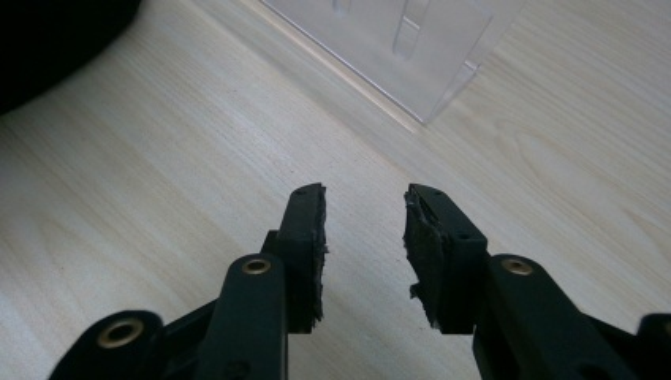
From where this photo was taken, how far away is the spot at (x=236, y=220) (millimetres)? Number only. 148
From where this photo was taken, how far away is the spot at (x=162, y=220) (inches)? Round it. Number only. 6
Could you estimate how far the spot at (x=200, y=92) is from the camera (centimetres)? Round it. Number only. 17
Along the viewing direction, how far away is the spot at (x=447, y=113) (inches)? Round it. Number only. 8
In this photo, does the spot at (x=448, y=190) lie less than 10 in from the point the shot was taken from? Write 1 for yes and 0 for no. 1
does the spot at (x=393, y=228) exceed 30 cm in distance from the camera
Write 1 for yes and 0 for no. 0
